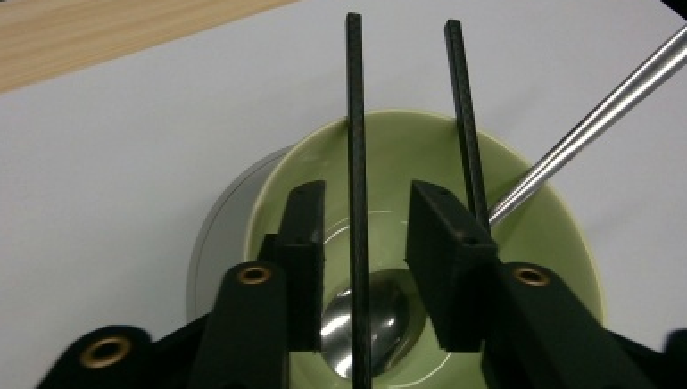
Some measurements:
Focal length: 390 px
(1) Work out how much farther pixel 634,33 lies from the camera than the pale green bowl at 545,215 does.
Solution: Roughly 178 mm.
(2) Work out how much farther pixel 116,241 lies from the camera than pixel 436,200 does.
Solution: Roughly 81 mm.
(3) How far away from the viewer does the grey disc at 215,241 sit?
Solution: Depth: 179 mm.
